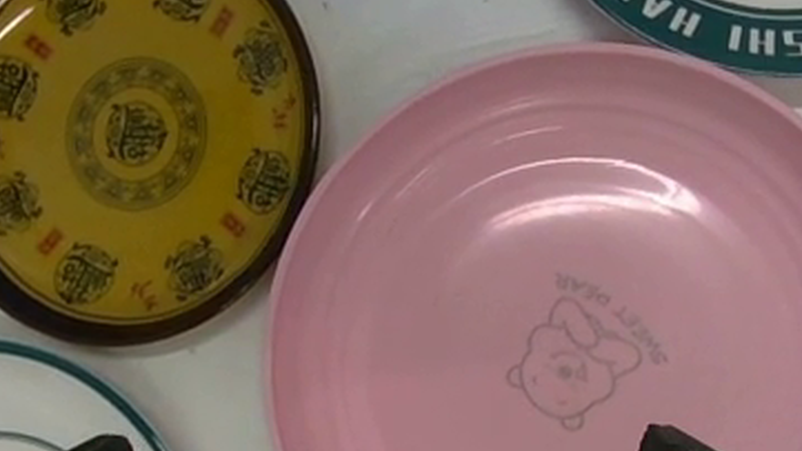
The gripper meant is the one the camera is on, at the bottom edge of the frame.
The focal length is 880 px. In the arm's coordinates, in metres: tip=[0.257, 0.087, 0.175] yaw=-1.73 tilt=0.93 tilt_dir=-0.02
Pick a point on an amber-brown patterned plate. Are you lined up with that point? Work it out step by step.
Amber-brown patterned plate: pixel (123, 101)
Spot straight below the gripper: (485, 410)
Error right in the image ≈ -0.132 m
Error up in the image ≈ 0.115 m
Image right, in the arm's axes = (cos(yaw), sin(yaw)) = (cos(-1.73), sin(-1.73)) = (-0.159, -0.987)
Image up, in the arm's axes = (-sin(yaw), cos(yaw)) = (0.987, -0.159)
Move = error right · image right + error up · image up = -0.132 · (-0.159, -0.987) + 0.115 · (0.987, -0.159) = (0.134, 0.112) m
New position = tip + move = (0.257, 0.087) + (0.134, 0.112) = (0.391, 0.199) m
Distance to move = √(0.134² + 0.112²) = 0.175 m
Lined up (within 0.02 m)? 0.175 ≥ 0.02, so no
